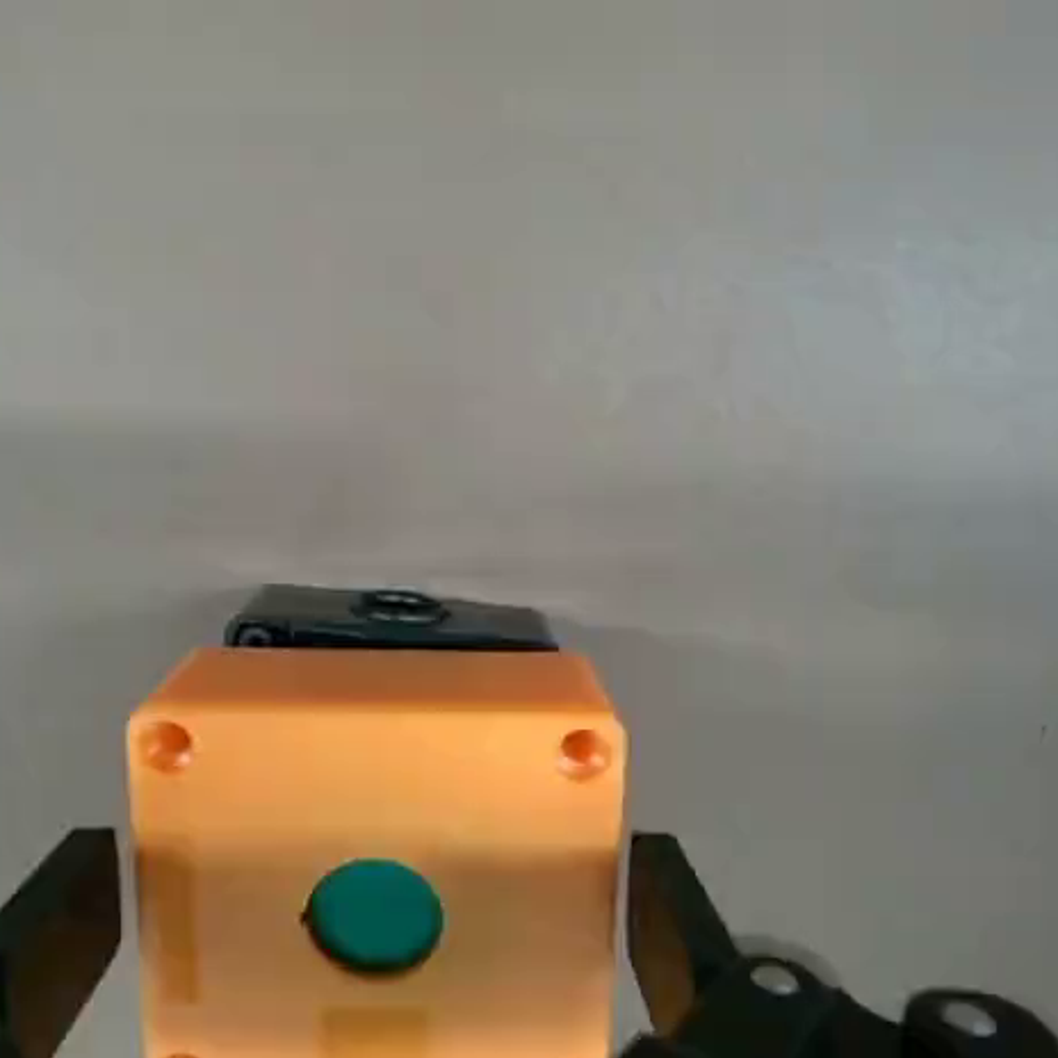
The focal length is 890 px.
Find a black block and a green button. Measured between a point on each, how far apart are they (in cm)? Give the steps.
Black block: at (395, 619), depth ≈ 19.0 cm
Green button: at (372, 913), depth ≈ 13.7 cm
Offset across the image ≈ 4.2 cm
Depth offset = 19.0 − 13.7 = 5.3 cm
Distance = √(offset across the image² + depth offset²) = √(4.2² + 5.3²) = 6.8 cm
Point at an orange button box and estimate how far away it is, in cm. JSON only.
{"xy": [377, 787], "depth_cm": 13.5}
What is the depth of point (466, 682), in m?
0.149
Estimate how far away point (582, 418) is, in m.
0.205
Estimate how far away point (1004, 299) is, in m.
0.199
